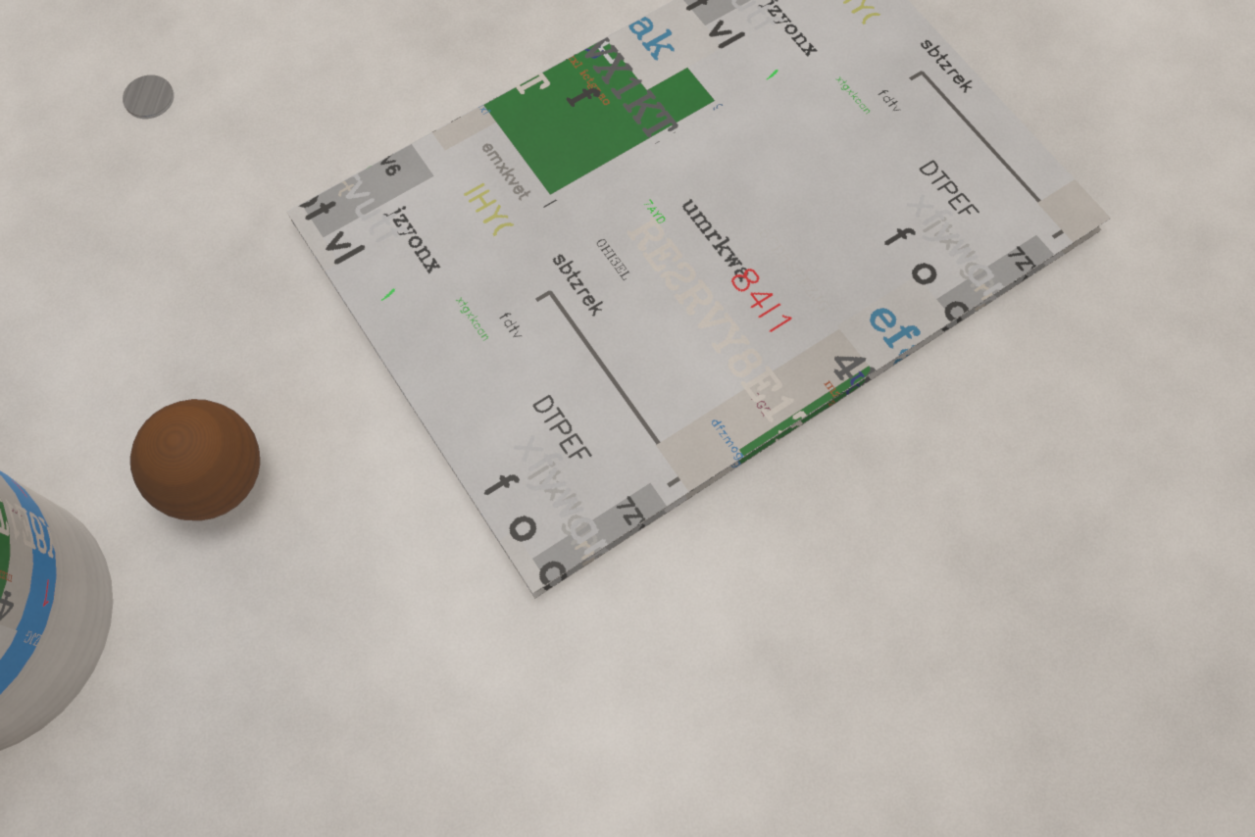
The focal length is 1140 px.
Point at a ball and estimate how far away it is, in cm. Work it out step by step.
Pixel: (195, 460)
Endpoints: (150, 415), (239, 503)
Apparent size = √((239 - 150)² + (503 - 415)²) = 125 px
Actual size ≈ 3.9 cm
Depth = focal length × actual size / apparent size = 1140 × 3.9 / 125 = 35.6 cm
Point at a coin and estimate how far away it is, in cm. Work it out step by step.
Pixel: (148, 96)
Endpoints: (123, 96), (174, 96)
Apparent size = 174 - 123 = 51 px
Actual size ≈ 2.0 cm
Depth = focal length × actual size / apparent size = 1140 × 2.0 / 51 = 44.7 cm
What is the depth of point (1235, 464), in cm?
39.3
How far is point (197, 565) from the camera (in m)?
0.381
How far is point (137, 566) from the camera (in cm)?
38.1
